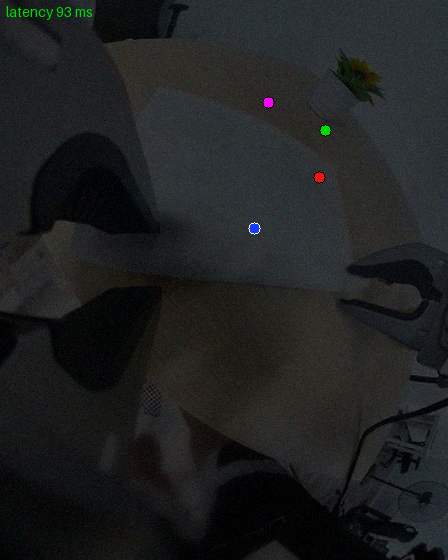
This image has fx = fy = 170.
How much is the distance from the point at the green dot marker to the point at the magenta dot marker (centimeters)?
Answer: Approx. 16.4 cm.
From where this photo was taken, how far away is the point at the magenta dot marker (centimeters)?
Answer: Approx. 19.8 cm.
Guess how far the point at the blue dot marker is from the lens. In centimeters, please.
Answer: Approx. 15.5 cm.
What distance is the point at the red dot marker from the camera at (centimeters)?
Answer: Approx. 20.9 cm.
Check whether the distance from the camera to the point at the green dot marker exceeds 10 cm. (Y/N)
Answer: Y.
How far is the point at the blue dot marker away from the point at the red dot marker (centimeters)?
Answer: Approx. 16.7 cm.
